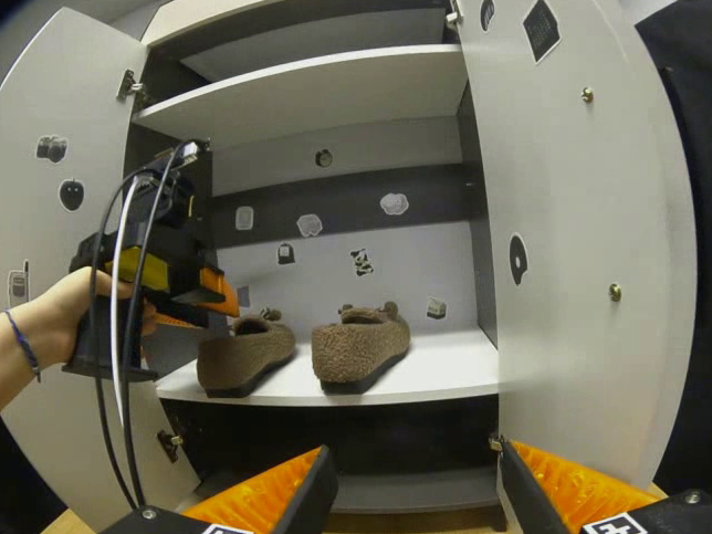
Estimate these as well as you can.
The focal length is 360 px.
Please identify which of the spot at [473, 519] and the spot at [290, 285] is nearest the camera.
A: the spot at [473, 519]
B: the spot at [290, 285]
A

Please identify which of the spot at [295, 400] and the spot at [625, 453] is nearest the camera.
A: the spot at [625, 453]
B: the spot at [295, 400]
A

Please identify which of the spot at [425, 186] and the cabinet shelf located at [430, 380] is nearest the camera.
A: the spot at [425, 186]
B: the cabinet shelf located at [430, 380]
B

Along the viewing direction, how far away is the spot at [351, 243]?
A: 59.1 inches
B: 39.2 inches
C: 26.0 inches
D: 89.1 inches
C

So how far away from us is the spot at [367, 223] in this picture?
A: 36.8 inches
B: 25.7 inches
B

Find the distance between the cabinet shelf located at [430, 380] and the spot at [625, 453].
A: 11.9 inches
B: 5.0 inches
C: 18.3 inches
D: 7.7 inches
A

